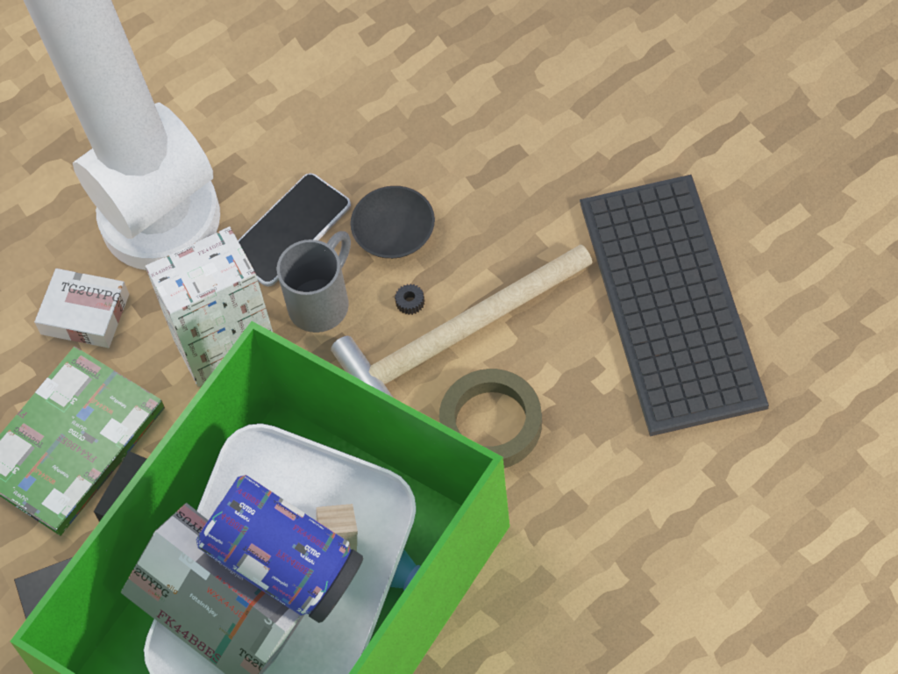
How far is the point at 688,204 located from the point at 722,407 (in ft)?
0.831

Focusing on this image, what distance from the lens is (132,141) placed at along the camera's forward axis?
2.173 meters

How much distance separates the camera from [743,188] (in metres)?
2.328

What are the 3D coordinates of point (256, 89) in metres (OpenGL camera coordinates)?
(-0.228, 0.293, -2.439)

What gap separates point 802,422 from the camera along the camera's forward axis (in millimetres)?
2184

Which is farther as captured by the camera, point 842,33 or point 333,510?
point 842,33

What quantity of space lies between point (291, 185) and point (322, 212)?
5.8 centimetres

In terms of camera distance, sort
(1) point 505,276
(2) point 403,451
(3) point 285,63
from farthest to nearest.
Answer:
(3) point 285,63 > (1) point 505,276 > (2) point 403,451

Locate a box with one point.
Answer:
(208, 600)

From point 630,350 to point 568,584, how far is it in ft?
0.892

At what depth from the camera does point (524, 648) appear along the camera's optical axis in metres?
2.084

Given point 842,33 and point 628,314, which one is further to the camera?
point 842,33

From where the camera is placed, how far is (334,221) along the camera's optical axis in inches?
91.98

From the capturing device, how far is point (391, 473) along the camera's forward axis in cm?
208.2

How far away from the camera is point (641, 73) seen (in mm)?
2412

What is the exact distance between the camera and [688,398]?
219.0cm

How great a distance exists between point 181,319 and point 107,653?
1.150 ft

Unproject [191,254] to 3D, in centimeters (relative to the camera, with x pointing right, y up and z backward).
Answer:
(-26.7, 8.5, -214.0)
